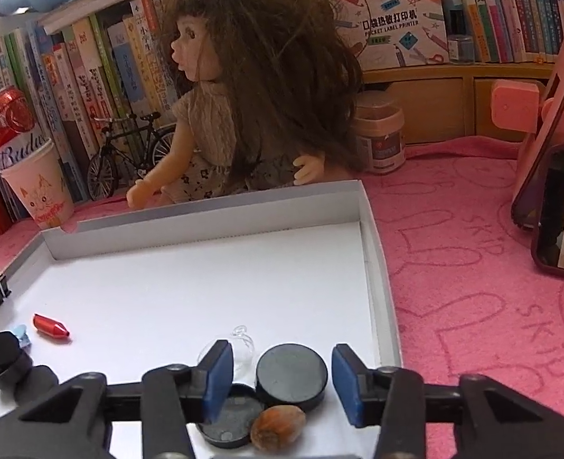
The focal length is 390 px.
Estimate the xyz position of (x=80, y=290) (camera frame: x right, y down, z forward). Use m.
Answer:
(-0.165, 0.047, 0.289)

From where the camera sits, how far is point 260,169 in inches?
13.10

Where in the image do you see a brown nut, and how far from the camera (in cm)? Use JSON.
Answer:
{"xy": [278, 427], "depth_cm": 14.8}

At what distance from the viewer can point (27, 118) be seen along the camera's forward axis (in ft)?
1.241

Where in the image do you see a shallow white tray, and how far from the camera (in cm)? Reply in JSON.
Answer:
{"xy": [378, 257], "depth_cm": 20.7}

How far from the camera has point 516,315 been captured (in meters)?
0.188

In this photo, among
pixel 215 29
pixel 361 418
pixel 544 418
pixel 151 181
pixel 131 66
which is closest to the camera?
pixel 544 418

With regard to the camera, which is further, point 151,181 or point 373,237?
point 151,181

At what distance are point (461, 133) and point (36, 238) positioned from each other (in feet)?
1.474

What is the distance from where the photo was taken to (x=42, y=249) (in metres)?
0.332

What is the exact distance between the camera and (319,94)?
0.958 ft

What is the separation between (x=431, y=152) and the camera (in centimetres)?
38.2

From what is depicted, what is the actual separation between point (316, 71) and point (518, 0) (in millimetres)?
292

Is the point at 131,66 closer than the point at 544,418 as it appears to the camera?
No

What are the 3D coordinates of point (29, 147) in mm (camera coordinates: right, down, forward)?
(-294, -100, 385)

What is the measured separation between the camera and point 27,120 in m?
0.379

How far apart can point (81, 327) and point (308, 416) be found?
0.176 meters

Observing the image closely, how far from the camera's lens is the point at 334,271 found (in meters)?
0.252

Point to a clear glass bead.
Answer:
[241, 345]

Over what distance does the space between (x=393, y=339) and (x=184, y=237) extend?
0.685 ft

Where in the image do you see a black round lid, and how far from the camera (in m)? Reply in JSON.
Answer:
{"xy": [291, 382], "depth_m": 0.168}
